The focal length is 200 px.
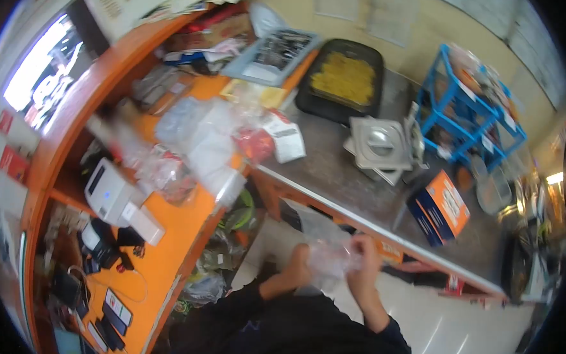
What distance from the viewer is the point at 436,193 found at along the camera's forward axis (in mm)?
416

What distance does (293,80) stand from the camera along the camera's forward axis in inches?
28.38

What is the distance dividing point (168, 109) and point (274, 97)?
478 mm

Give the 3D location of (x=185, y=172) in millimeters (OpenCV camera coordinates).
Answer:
(-294, -12, 550)

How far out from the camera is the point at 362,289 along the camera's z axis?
0.27m

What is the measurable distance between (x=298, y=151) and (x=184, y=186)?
36.7cm

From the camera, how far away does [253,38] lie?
87.8 centimetres

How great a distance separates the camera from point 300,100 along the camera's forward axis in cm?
71.5

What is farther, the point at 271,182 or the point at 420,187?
the point at 271,182

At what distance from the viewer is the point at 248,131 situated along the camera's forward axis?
58.0 cm

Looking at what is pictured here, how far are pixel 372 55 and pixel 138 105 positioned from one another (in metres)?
1.15

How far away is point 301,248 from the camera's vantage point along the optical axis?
315mm

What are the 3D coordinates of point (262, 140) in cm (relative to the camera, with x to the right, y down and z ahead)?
(-6.1, -11.0, 58.3)

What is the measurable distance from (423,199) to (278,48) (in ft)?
2.73

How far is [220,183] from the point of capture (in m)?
0.62

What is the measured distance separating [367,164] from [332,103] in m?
0.33

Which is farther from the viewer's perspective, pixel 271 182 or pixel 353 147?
pixel 271 182

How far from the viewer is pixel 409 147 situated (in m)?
0.53

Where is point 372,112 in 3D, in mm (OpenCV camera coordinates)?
(331, -237, 653)

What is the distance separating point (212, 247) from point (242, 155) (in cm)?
63.7
